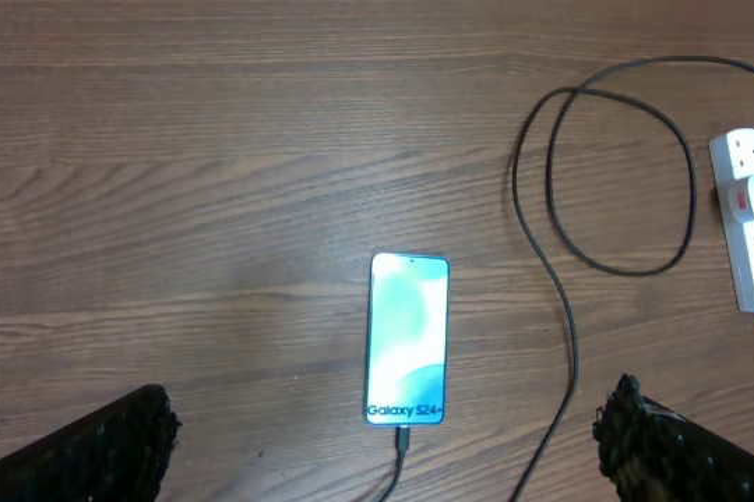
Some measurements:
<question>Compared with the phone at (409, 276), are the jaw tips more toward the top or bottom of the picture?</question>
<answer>Bottom</answer>
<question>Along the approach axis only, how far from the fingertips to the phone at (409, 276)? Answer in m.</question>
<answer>Approx. 0.307 m</answer>
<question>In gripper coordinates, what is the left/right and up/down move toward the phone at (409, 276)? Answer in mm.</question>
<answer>13 mm right and 140 mm down</answer>
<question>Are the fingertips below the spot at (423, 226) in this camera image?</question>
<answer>Yes</answer>
